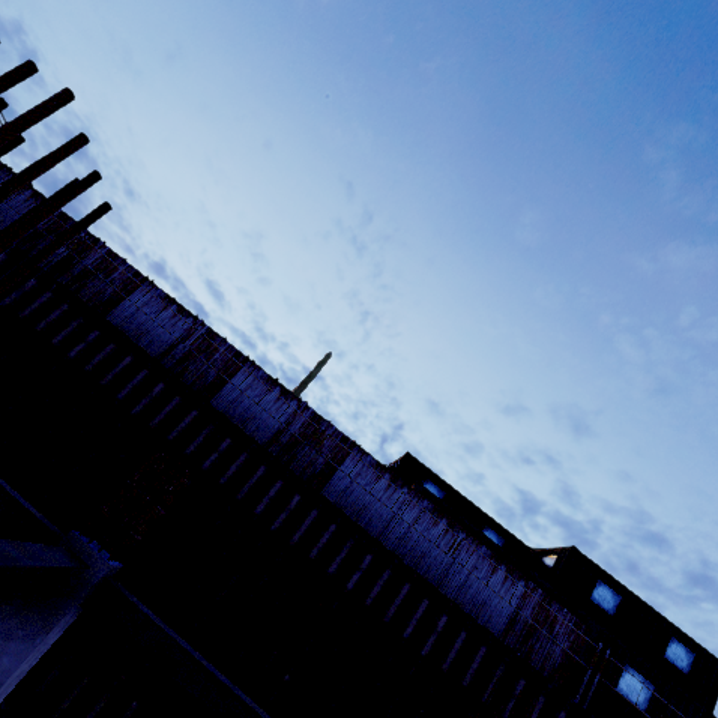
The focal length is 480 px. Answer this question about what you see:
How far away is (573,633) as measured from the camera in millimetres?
13078

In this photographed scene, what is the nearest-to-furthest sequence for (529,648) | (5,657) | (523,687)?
(5,657) < (523,687) < (529,648)

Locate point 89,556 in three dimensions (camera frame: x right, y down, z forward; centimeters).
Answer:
(-302, 221, 494)

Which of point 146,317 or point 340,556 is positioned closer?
point 340,556

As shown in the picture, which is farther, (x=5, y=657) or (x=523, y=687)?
(x=523, y=687)

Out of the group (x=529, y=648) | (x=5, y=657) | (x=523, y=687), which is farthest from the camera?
(x=529, y=648)

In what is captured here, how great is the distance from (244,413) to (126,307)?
4.76m

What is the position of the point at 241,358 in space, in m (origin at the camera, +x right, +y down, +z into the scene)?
(-3.53, 0.01, 13.93)

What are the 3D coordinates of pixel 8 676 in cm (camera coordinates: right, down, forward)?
(-356, 322, 432)

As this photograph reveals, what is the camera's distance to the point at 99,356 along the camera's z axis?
10455 mm

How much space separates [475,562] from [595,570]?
6125 millimetres

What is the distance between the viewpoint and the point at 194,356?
13.6 meters

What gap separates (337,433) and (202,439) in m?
4.48

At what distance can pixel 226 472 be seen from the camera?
33.2ft

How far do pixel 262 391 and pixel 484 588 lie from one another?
321 inches

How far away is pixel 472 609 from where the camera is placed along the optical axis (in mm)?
12650

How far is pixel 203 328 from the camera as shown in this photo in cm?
1402

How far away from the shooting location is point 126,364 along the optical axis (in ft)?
34.6

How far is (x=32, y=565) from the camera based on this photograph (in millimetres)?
3423

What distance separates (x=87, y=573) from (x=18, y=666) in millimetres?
1044

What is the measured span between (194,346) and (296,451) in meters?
4.30

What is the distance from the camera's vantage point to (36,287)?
35.5 feet

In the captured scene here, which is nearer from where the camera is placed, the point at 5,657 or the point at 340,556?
the point at 5,657
